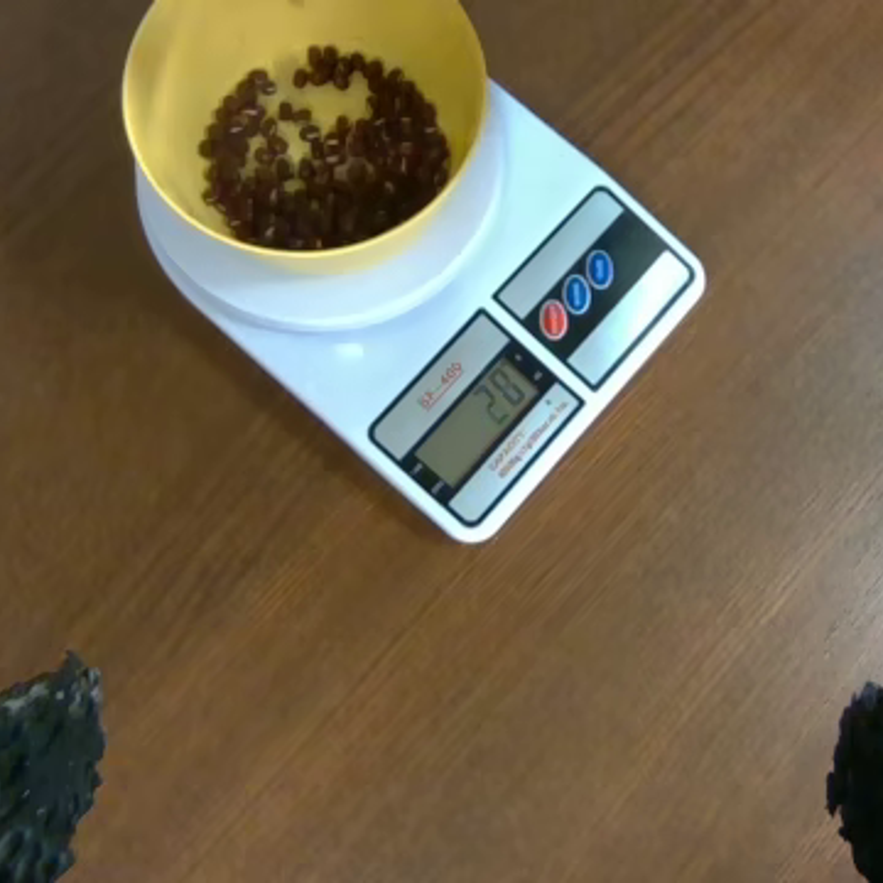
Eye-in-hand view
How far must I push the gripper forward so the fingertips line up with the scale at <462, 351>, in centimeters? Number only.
22.4
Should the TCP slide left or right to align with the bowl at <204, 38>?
left
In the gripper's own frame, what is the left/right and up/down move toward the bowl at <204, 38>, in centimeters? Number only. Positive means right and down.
(-9.9, -7.8)
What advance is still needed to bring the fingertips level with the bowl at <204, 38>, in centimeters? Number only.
24.7
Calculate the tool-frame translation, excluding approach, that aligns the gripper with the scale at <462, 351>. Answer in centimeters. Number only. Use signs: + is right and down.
(-0.7, 3.3)
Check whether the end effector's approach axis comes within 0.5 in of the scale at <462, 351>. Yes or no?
no
